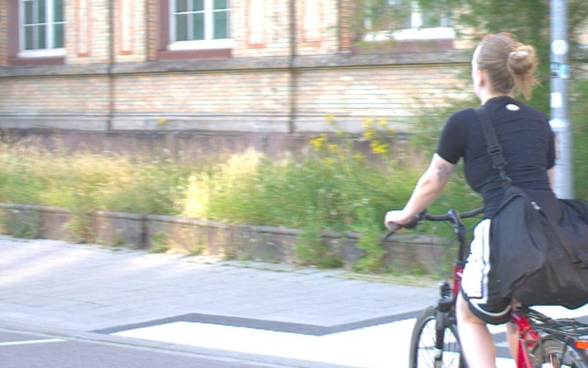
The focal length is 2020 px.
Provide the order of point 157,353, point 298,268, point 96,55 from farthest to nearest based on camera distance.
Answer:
point 96,55
point 298,268
point 157,353

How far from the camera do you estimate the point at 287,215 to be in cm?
1737

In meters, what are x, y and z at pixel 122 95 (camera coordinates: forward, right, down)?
(31.07, -2.64, -1.36)

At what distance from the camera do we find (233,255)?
17482 millimetres

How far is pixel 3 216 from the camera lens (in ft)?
70.3

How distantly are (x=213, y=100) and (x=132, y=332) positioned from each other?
15430 millimetres

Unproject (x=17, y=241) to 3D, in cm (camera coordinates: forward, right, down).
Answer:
(2007, -273, 56)

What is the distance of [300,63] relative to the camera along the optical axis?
2685 centimetres

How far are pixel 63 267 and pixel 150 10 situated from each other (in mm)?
12989

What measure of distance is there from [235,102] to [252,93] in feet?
1.44

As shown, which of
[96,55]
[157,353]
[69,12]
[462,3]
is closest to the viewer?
[157,353]

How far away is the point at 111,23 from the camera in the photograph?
31.4 m

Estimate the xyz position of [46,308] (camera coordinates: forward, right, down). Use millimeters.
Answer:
(15397, -1875, 933)

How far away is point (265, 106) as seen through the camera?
27922mm

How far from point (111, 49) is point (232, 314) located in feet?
57.3

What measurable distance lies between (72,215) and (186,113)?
31.2ft

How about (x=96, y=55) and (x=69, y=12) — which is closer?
(x=96, y=55)

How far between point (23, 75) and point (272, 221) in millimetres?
17188

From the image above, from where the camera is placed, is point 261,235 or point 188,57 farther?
point 188,57

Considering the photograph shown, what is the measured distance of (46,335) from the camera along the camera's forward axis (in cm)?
1406

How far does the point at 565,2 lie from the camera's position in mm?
15789

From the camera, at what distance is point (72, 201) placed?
2044 centimetres

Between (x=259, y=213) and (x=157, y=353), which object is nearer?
(x=157, y=353)
